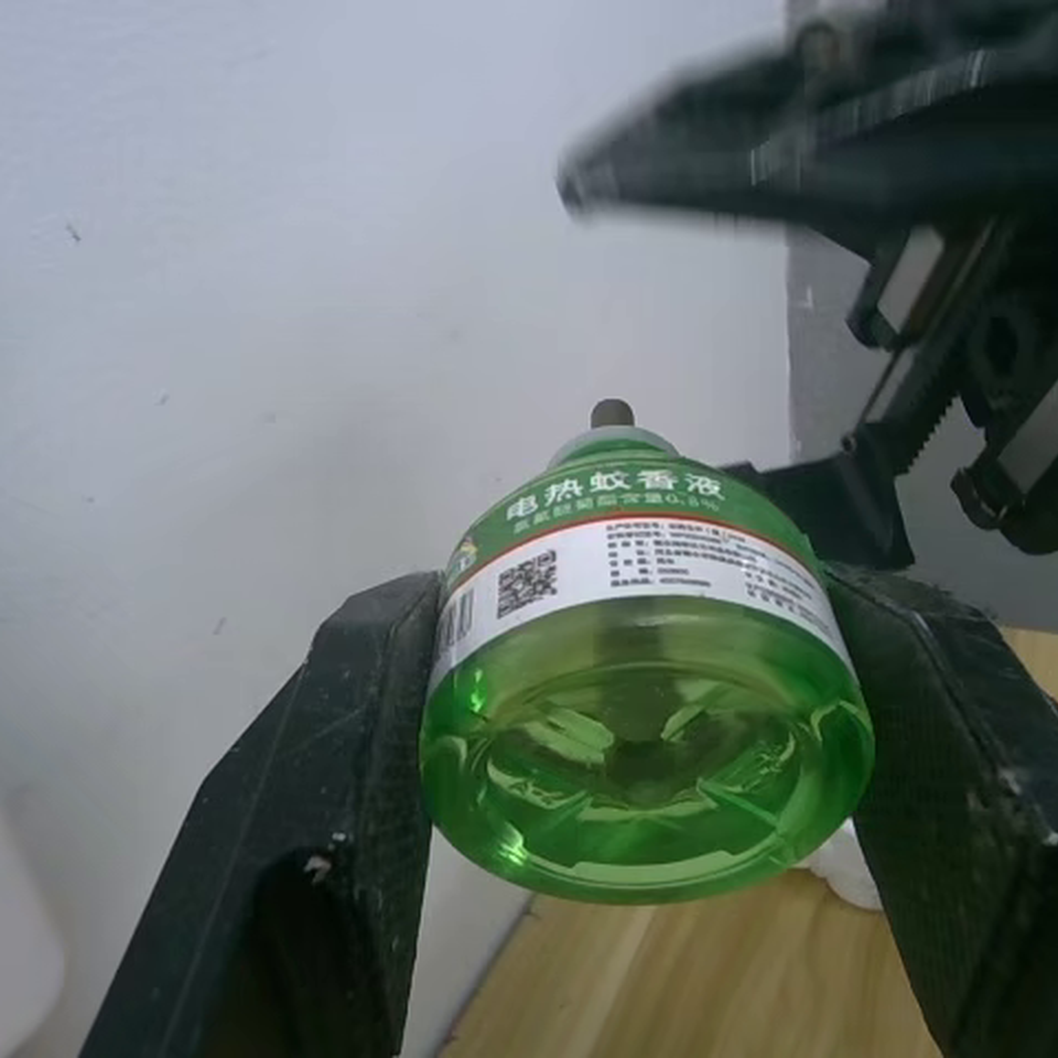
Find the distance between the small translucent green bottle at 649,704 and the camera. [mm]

The depth is 74 millimeters.

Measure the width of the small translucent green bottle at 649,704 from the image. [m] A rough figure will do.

Around 0.05 meters, I'd say.

